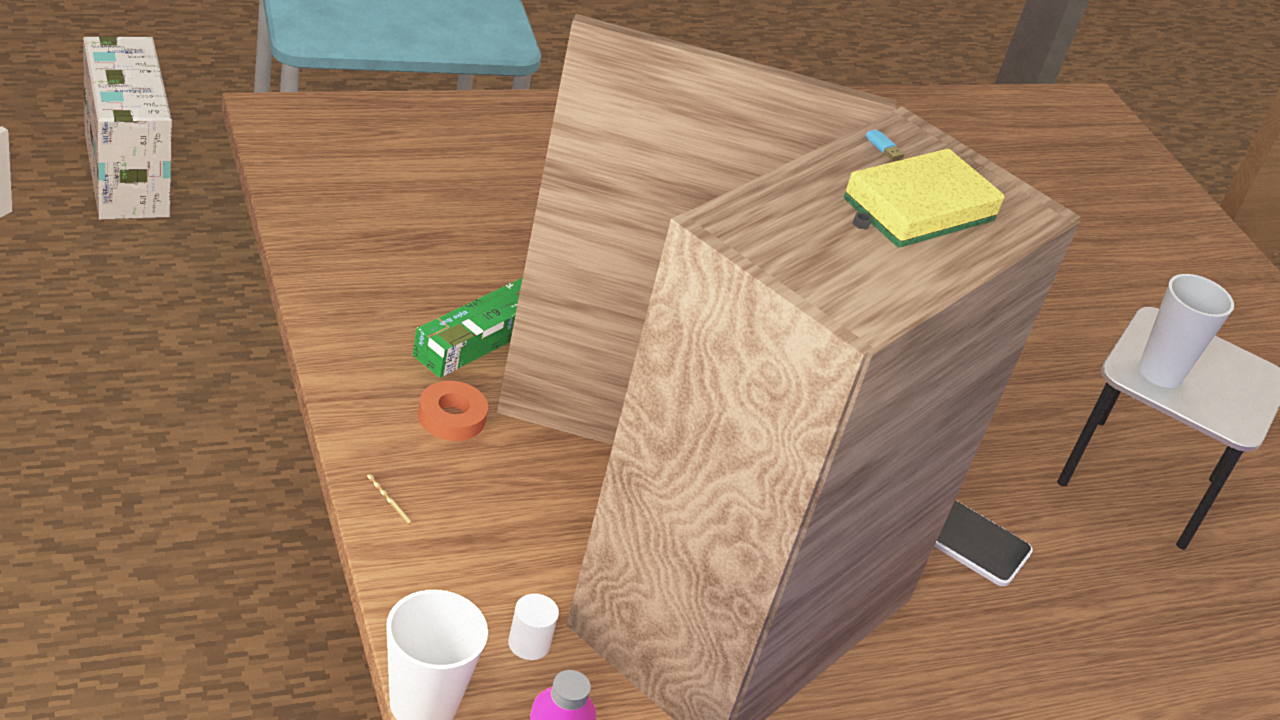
From the surface at (736, 433) to the nut at (862, 220) it is 0.19 metres.
Of the nut at (862, 220) and the box at (468, 331), the one farther from the camera is the box.
The box at (468, 331) and the surface at (29, 24) sit about 2.03 metres from each other.
Taking depth into account, the surface at (975, 551) and the surface at (793, 673) are 0.32 metres apart.
The estimated depth of the surface at (793, 673) from the camera is 1.49 metres.
